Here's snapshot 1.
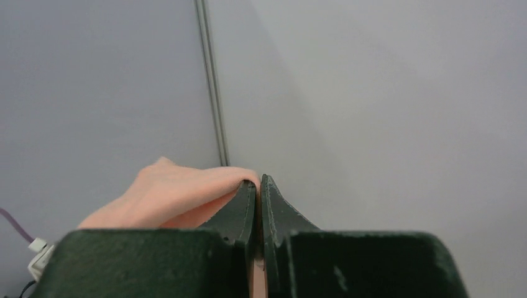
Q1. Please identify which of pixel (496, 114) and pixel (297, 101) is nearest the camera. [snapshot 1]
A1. pixel (496, 114)

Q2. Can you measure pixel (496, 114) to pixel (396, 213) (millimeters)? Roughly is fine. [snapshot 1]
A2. 263 mm

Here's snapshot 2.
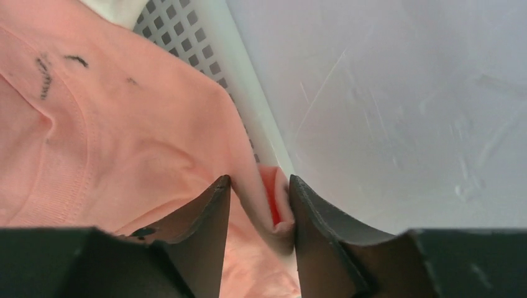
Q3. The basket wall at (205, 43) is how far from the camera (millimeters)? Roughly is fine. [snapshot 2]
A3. 163 mm

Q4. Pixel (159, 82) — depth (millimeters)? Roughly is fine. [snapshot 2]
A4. 154 mm

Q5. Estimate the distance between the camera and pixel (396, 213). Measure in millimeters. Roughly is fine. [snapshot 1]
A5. 566 mm

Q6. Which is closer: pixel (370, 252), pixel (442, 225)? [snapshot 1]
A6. pixel (370, 252)

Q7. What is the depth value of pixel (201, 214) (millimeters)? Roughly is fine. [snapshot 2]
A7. 89 mm

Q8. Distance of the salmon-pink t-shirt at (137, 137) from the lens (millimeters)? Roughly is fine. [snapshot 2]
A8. 156 mm

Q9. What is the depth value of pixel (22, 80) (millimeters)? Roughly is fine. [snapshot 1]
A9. 600 mm

